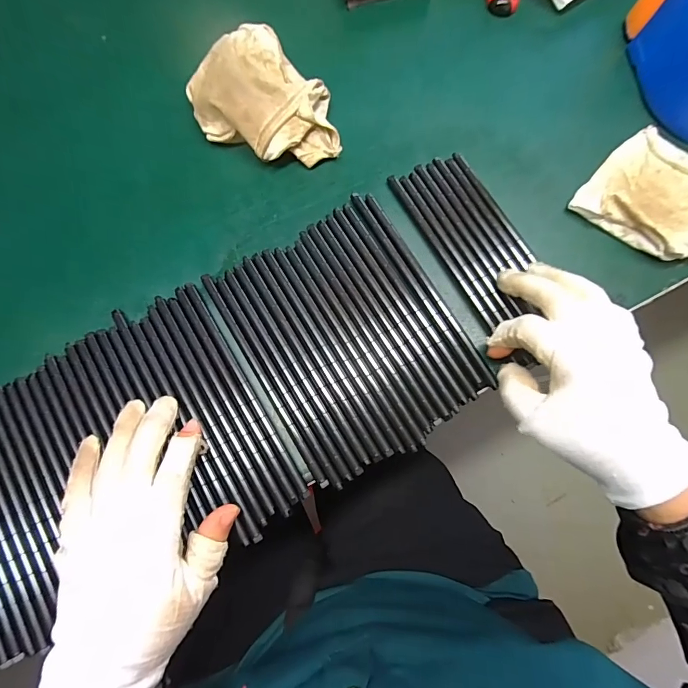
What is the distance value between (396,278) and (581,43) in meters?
0.288

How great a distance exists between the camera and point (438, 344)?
0.947 ft

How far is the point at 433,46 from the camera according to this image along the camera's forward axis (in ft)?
1.182

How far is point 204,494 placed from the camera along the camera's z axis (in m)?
0.268

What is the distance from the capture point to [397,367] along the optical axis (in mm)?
285

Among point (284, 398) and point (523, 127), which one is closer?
point (284, 398)

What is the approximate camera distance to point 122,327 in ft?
0.979

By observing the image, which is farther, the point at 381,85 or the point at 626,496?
the point at 381,85

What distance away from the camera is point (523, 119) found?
34.6cm

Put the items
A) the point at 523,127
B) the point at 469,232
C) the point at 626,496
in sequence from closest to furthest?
the point at 626,496 < the point at 469,232 < the point at 523,127

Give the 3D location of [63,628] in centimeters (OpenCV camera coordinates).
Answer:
(-15.9, 16.1, 23.1)

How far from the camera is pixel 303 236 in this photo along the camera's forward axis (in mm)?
313

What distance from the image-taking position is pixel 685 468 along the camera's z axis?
219 millimetres

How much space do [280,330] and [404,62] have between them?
0.856 ft

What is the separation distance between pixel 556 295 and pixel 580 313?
18 millimetres

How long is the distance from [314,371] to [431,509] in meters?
0.240

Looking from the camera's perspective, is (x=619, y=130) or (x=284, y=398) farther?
(x=619, y=130)

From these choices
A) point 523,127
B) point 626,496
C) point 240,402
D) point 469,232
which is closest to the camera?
point 626,496

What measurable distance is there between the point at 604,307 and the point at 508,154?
15.5 cm

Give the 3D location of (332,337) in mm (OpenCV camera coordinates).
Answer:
(-8, -5, 292)

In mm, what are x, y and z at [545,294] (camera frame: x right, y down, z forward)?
(127, -31, 257)

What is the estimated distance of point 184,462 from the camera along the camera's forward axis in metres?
0.249

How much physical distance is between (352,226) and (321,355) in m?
0.104
